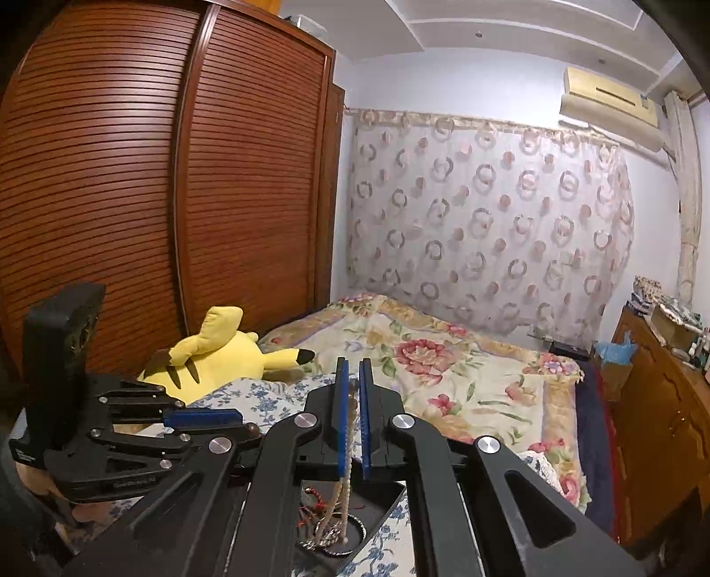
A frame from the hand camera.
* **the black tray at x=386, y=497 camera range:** 26.5 centimeters
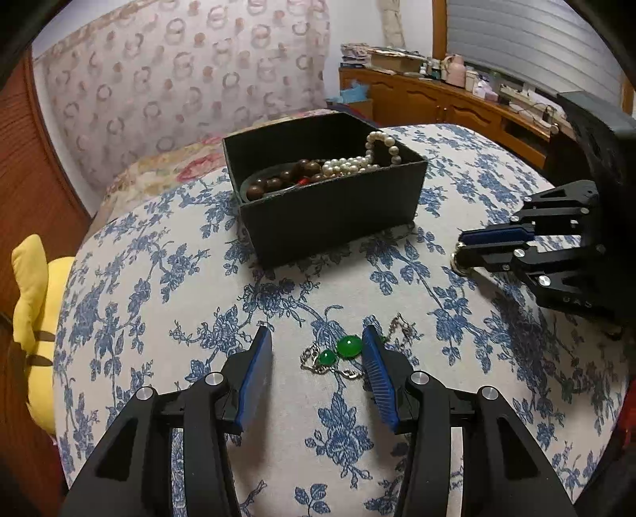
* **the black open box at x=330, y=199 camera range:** 13.9 centimeters
